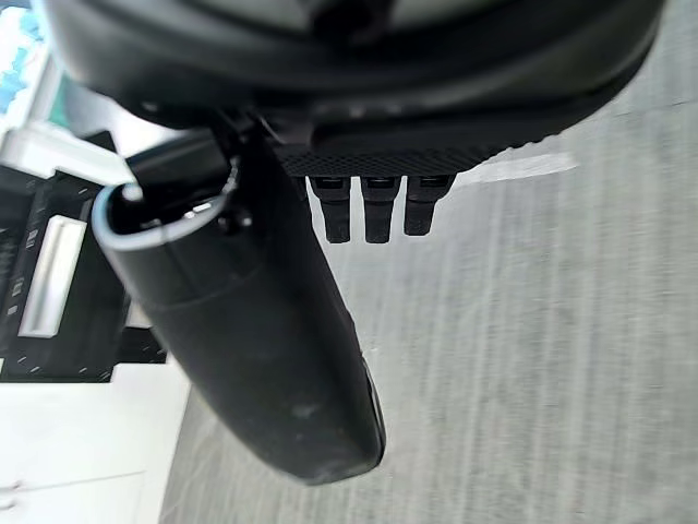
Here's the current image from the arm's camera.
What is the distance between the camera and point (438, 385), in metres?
It's about 0.690 metres away.
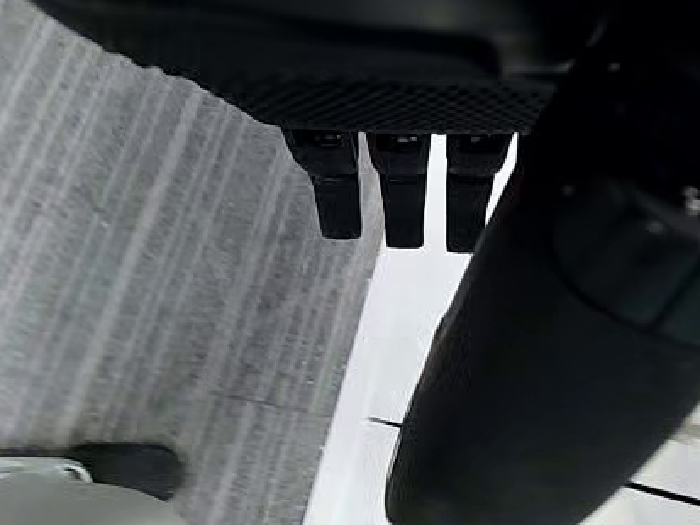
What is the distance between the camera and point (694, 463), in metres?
It's about 0.226 metres away.
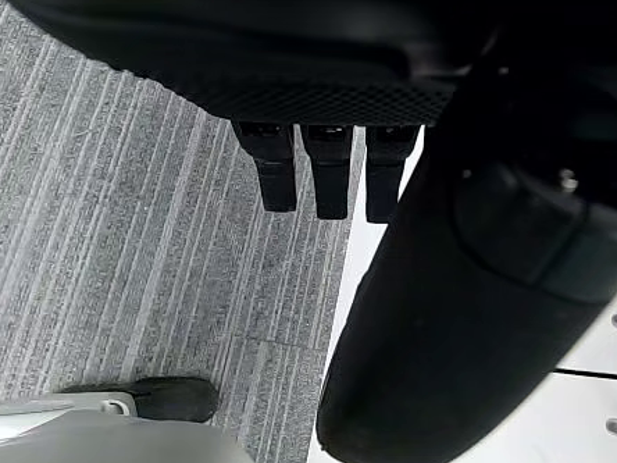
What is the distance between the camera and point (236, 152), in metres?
It's about 0.718 metres away.
